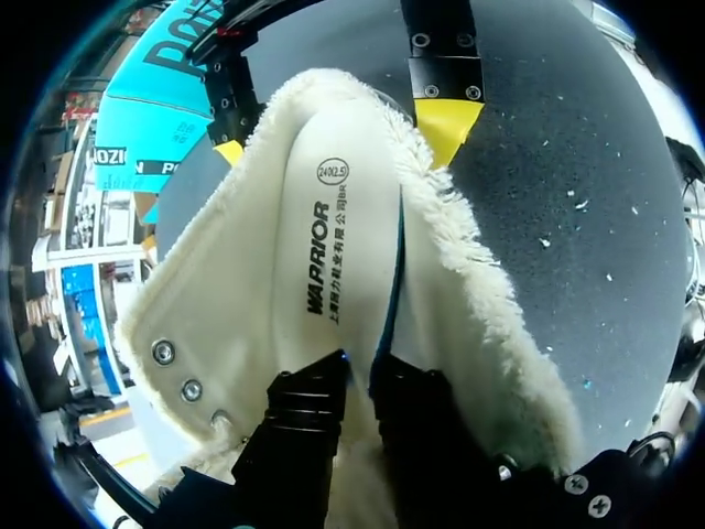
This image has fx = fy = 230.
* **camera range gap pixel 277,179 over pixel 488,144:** 0.022 m.
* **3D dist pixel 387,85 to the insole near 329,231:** 0.087 m.
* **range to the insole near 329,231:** 0.098 m.
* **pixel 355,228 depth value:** 0.093 m.
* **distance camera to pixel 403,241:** 0.086 m.
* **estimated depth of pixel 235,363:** 0.090 m.
